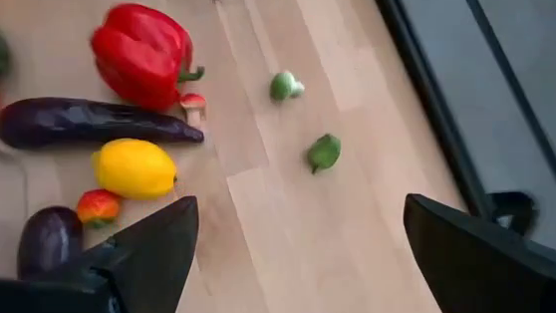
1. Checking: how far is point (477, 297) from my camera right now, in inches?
3.0 in
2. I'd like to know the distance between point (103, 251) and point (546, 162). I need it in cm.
179.8 cm
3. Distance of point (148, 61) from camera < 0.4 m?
Yes
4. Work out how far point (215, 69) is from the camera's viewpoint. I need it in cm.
33.7 cm
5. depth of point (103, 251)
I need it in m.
0.067 m
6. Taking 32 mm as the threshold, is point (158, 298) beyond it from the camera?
Yes
